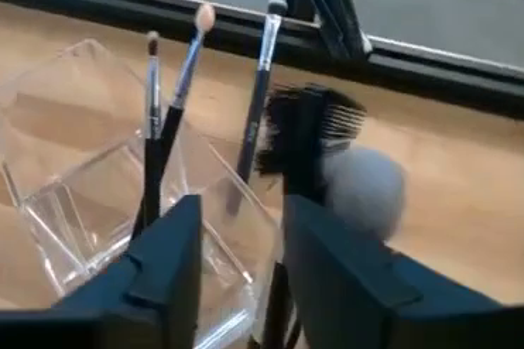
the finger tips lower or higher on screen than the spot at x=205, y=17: lower
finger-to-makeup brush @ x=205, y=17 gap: 8.0cm
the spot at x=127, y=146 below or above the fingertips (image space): above
